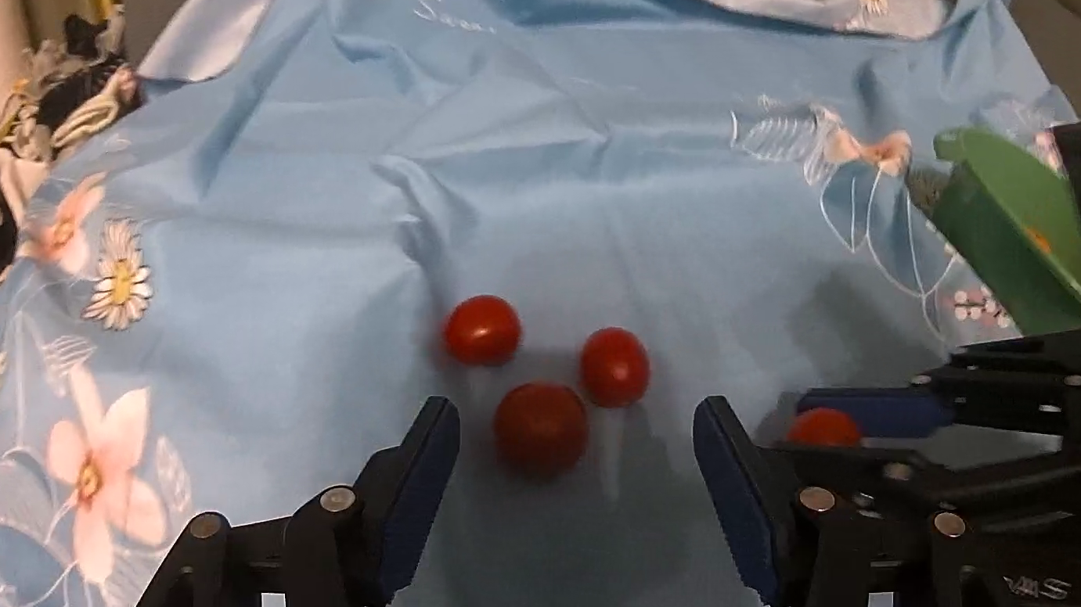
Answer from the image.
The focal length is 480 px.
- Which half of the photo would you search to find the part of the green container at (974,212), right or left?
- Right
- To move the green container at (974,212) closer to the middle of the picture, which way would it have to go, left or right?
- Left
